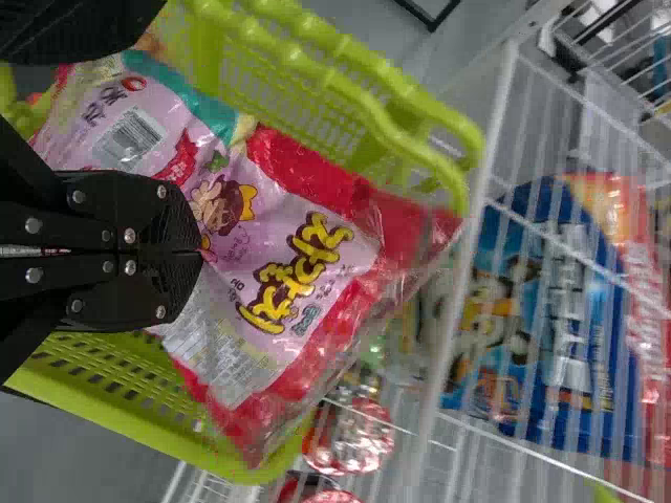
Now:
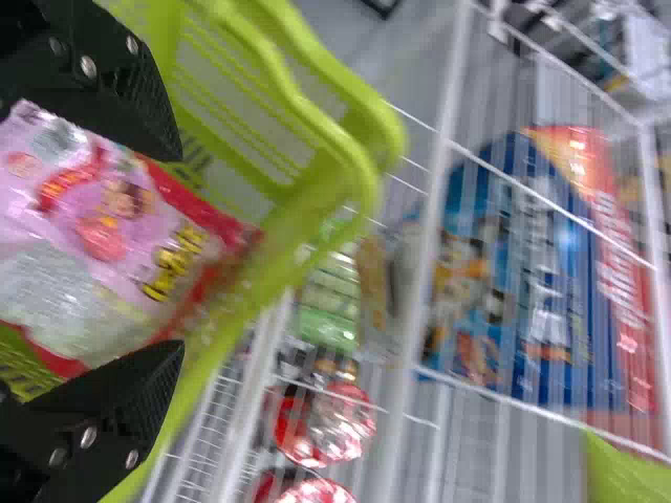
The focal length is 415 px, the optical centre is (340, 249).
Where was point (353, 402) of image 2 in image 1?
[375, 420]
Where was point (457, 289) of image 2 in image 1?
[484, 325]
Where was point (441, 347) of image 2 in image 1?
[464, 379]
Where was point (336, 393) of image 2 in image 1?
[359, 411]
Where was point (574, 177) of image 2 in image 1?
[606, 227]
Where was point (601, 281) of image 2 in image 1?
[626, 332]
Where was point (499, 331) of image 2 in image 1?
[523, 371]
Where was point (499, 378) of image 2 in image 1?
[519, 416]
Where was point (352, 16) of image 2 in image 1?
[398, 26]
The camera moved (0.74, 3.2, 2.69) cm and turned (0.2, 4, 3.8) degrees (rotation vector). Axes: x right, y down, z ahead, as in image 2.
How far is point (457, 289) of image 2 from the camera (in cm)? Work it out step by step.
Match in image 1: (484, 325)
Lens distortion: small
With the camera's turn undone = (484, 325) rotated by (-0.2, -4, -3.8) degrees = (457, 316)
Disparity in y = 316 − 289 = 27 px
Pixels from centre = 316 − 249 = 67 px
Depth = (focal length × move down − pixels from centre × move ahead) ÷ disparity = (415 × 3.2 − 67 × 2.69) ÷ 27 = (1328 − 180.23) ÷ 27 = 1147.77 ÷ 27 = 42.5 cm
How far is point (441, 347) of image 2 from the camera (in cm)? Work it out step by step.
Match in image 1: (464, 379)
Lens distortion: small
With the camera's turn undone = (464, 379) rotated by (-0.2, -4, -3.8) degrees = (441, 371)
Disparity in y = 371 − 347 = 24 px
Pixels from centre = 371 − 249 = 122 px
Depth = (focal length × move down − pixels from centre × move ahead) ÷ disparity = (415 × 3.2 − 122 × 2.69) ÷ 24 = (1328 − 328.18) ÷ 24 = 999.82 ÷ 24 = 41.7 cm
